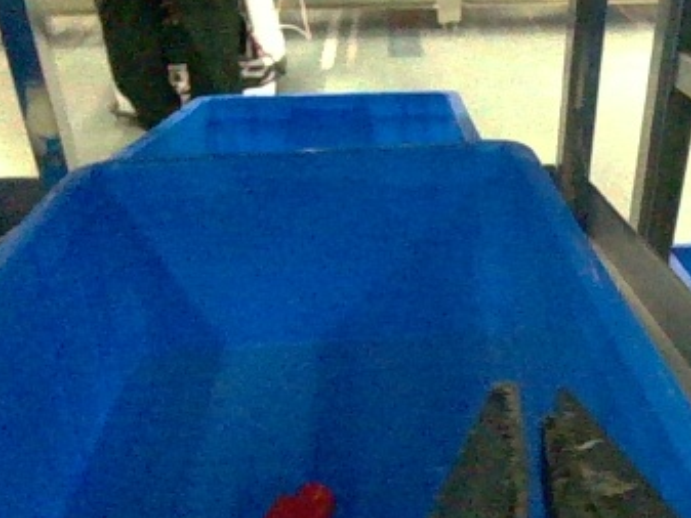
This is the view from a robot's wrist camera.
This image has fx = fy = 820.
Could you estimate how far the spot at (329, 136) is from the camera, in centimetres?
111.1
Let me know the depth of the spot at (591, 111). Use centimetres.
104.1
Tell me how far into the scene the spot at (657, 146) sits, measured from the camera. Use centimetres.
98.9
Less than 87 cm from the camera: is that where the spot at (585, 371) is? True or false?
true
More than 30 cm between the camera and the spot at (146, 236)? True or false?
true
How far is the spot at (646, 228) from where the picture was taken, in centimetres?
102.5
